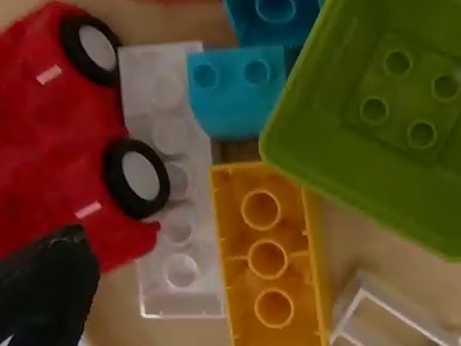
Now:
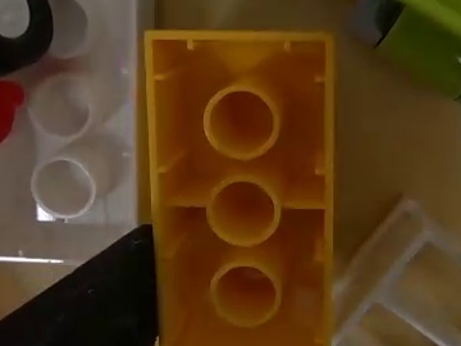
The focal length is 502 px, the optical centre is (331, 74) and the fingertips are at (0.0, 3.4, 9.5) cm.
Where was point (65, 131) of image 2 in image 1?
[180, 239]
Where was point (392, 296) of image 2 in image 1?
[350, 331]
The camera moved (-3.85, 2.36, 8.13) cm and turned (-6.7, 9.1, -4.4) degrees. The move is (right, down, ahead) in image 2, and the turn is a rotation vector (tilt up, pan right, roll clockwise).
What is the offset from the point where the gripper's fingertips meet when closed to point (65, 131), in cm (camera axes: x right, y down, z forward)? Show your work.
Same point in image 1: (180, 239)
Lens distortion: small
Without the rotation = (180, 239) rotated by (6.7, -9.1, 4.4) degrees = (83, 169)
Parallax in y = 169 - 131 = 38 px
Pixels from centre = 169 - 74 = 95 px
Depth = (focal length × move down - pixels from centre × move ahead) / parallax = (502 × 2.36 - 95 × 8.13) / 38 = (1184.72 - 772.35) / 38 = 412.37 / 38 = 10.9 cm
Right of the camera = (x - centre x) × depth / focal length = (65 - 331) × 10.9 / 502 = -5.8 cm
Down from the camera = (y - centre y) × depth / focal length = (131 - 74) × 10.9 / 502 = 1.2 cm
Offset = (right, down, depth) - fingertips = (-5.8, 1.2, 10.9) - (0.0, 3.4, 9.5) = (-5.8, -2.2, 1.4) cm
If I closed now, would that point be between the fingertips? no
